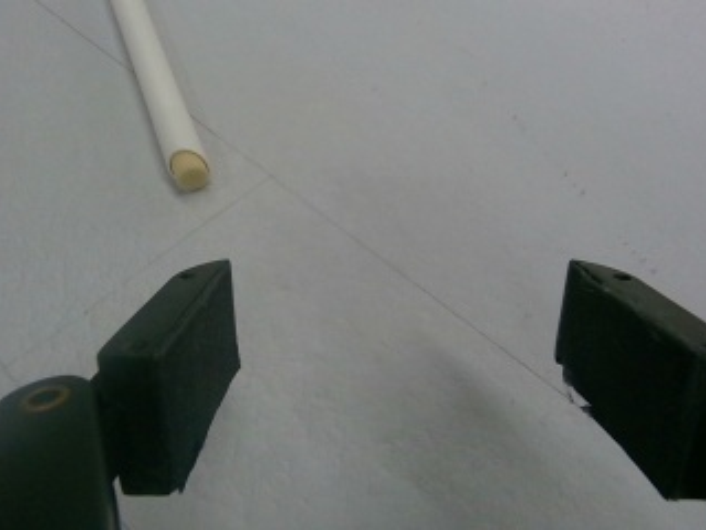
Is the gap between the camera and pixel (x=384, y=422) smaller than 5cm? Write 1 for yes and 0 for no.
0
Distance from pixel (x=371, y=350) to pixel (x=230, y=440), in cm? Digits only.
4.2
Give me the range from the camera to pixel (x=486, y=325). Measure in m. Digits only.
0.137
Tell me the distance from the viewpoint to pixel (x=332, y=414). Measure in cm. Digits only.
12.1
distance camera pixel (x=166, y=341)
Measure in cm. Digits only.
6.7
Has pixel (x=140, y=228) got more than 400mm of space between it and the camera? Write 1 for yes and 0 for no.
0
